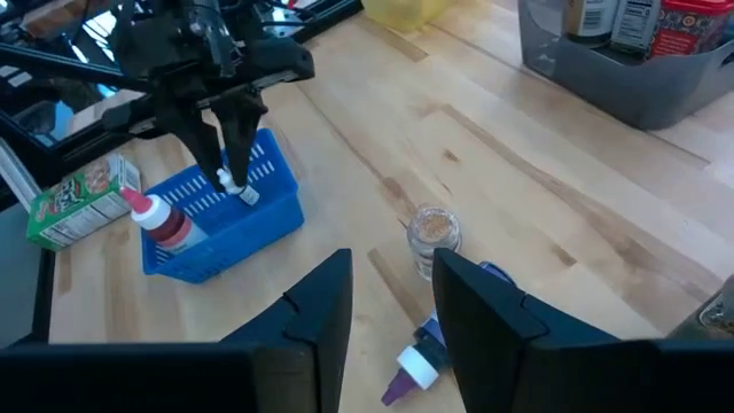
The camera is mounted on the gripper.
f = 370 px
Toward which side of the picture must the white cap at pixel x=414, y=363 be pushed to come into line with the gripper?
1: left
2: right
1: left
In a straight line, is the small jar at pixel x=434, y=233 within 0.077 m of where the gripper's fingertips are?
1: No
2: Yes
1: No
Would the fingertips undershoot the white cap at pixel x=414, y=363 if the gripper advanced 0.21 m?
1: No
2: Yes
1: No
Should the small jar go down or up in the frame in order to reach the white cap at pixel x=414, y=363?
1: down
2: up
1: down
